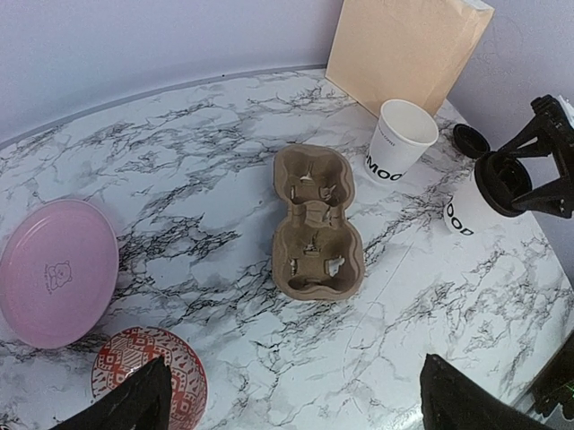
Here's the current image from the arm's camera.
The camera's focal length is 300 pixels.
Checking: how far is the surface at <282, 27> from my camera right now? Tell me briefly. Answer: Maybe 50.0 cm.
Can you tell how far the surface at <291, 149> is from the camera? Tell me briefly. Answer: 40.1 cm or so.
How far does the surface at <291, 203> lie from the point of view of this shot? Tell me briefly. Answer: About 36.3 cm from the camera.
Tell me if the surface at <254, 365> is farther away than the surface at <281, 121>. Answer: no
Camera-to-surface at <523, 93> range? Answer in a sentence. Answer: It's roughly 48.9 cm from the lens.
what is distance of the surface at <150, 133> to the camera
Tell me briefly. Answer: Roughly 43.8 cm.
